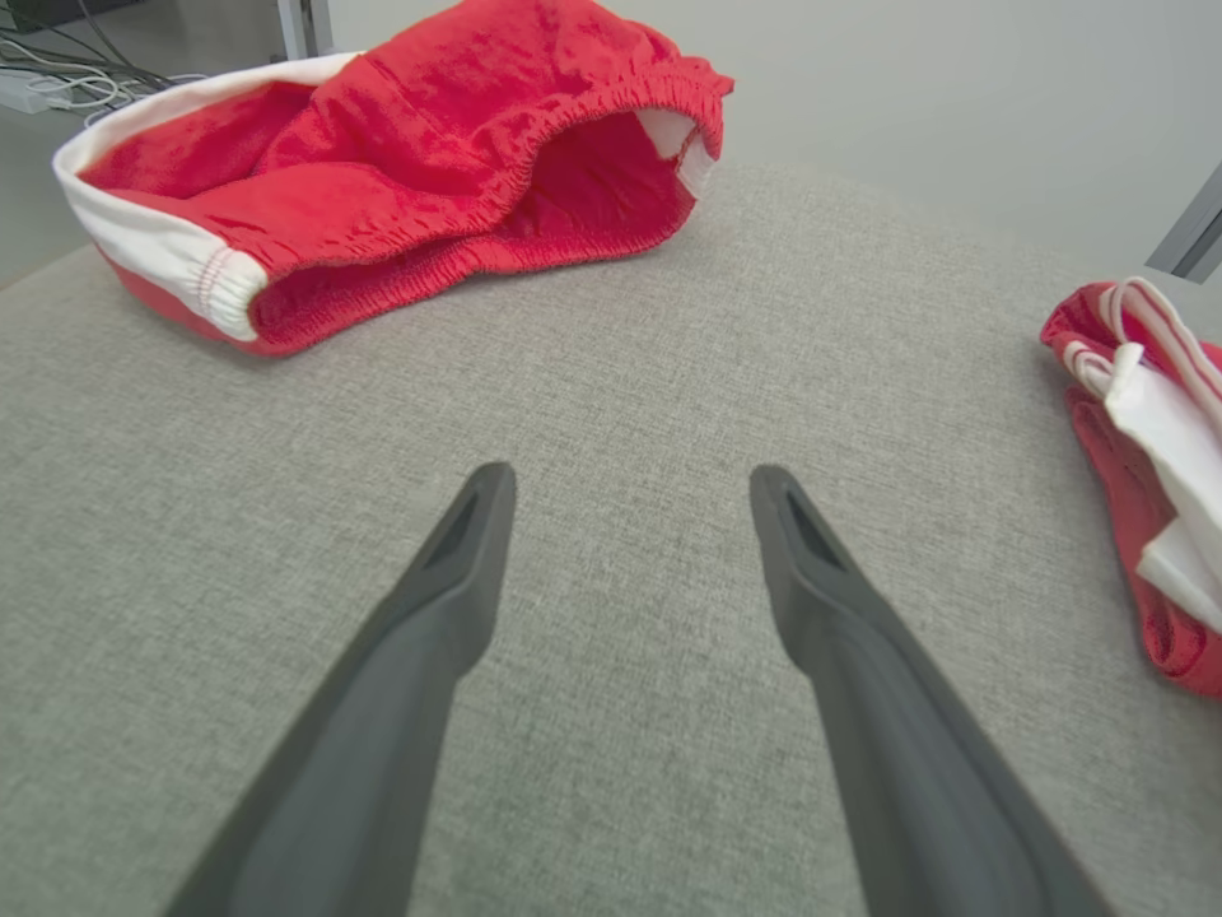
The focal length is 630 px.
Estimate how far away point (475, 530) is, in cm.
8.8
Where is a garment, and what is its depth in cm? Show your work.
Pixel: (294, 192)
Edges: (106, 255), (722, 76)
Size in pixels = √((722 − 106)² + (255 − 76)²) = 641 px
Physical size ≈ 20.3 cm
Depth = focal length × physical size ÷ size in pixels = 630 × 20.3 ÷ 641 = 20.0 cm
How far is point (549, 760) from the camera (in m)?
0.129
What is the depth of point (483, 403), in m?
0.191
